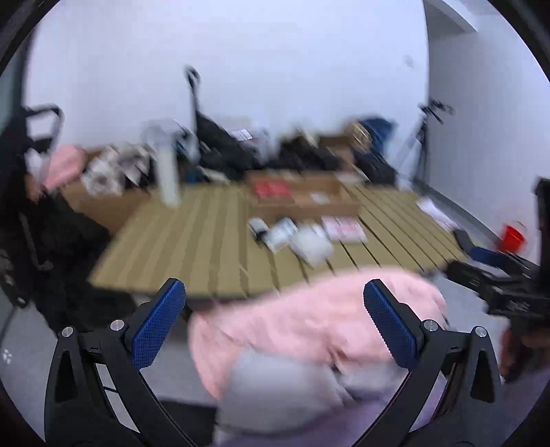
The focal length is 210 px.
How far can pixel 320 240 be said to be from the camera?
44.3cm

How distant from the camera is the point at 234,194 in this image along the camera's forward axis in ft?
2.39

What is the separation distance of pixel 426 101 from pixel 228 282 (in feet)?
6.11

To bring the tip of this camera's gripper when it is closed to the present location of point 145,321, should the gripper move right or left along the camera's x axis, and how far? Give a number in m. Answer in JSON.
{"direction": "left", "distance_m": 0.053}

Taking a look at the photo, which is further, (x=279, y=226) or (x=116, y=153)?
(x=116, y=153)

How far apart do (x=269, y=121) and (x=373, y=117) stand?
66.6cm

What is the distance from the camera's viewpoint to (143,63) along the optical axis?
34.26 inches

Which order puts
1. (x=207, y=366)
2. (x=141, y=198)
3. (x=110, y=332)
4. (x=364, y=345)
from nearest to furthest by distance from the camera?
(x=110, y=332) < (x=364, y=345) < (x=207, y=366) < (x=141, y=198)

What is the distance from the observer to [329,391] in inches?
8.53

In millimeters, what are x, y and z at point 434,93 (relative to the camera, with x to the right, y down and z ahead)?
(1862, -1447, 1563)

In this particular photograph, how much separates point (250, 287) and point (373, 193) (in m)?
0.68

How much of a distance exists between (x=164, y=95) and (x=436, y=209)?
5.136 feet

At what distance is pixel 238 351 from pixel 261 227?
0.30 meters

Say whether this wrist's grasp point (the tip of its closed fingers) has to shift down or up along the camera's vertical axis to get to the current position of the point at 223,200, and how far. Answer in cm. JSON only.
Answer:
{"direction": "up", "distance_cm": 9.4}

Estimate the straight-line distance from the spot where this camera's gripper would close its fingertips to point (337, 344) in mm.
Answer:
162

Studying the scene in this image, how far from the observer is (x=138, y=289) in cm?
33.3

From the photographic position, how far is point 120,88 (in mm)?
914

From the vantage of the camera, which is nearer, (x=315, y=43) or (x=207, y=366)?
(x=207, y=366)

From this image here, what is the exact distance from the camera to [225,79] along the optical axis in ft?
3.40

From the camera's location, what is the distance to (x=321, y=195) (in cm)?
73.1

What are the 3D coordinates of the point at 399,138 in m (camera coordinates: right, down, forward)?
(0.951, -0.600, 1.301)

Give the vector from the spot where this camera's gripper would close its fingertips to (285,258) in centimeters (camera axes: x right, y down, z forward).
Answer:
(2.8, 4.9, 31.6)

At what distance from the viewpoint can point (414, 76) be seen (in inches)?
41.89

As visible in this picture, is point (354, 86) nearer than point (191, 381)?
No

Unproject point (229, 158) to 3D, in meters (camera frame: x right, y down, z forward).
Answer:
(-0.193, -0.272, 0.915)

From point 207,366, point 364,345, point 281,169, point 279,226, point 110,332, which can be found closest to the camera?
point 110,332

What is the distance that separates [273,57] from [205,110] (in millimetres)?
528
